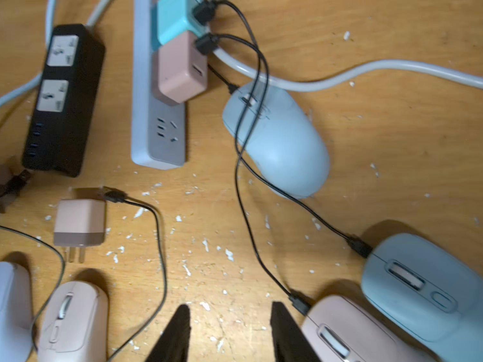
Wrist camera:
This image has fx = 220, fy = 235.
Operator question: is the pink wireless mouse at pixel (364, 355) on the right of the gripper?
Yes
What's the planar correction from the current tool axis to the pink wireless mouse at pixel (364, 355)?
Move the gripper 9 centimeters right and 7 centimeters down.
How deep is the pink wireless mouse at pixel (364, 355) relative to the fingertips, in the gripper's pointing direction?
Roughly 2 centimeters ahead of the tips.
